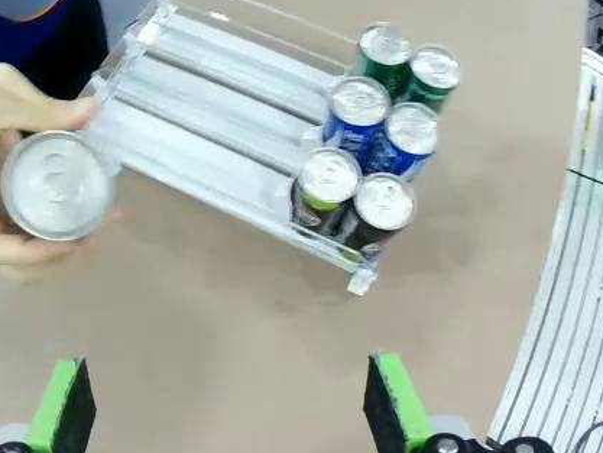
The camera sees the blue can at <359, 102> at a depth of 44.5 cm.
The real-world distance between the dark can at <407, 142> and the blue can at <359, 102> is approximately 5.6 cm.
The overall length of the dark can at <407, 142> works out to 6.8 cm.
